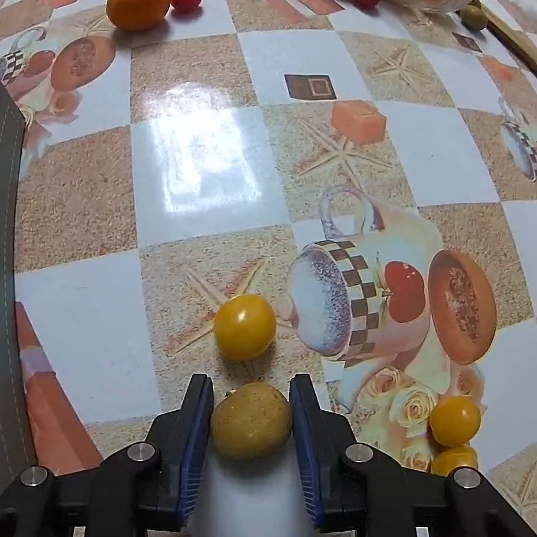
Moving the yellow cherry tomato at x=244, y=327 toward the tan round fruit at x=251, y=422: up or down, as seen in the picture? Down.
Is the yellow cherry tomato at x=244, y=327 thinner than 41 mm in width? Yes.
